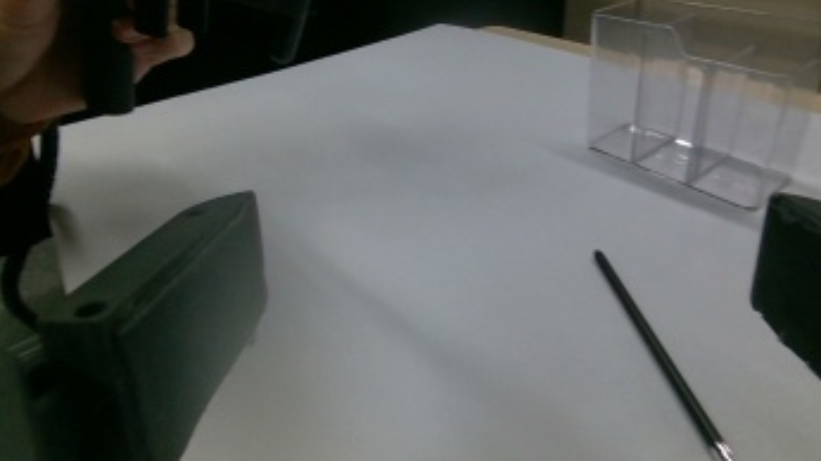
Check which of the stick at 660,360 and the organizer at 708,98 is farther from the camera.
organizer

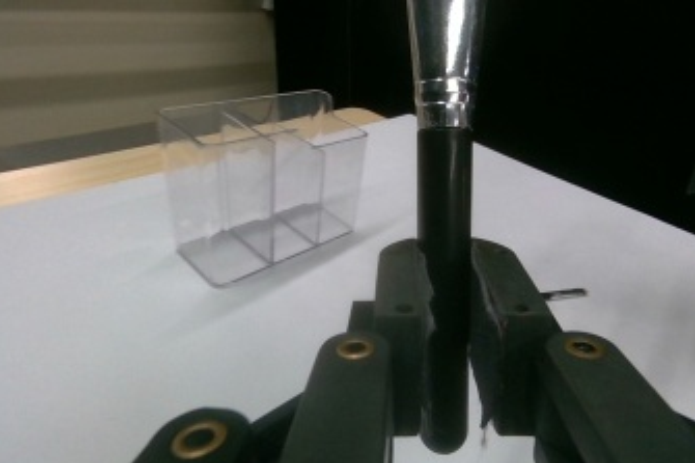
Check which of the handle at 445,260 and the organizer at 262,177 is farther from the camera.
organizer

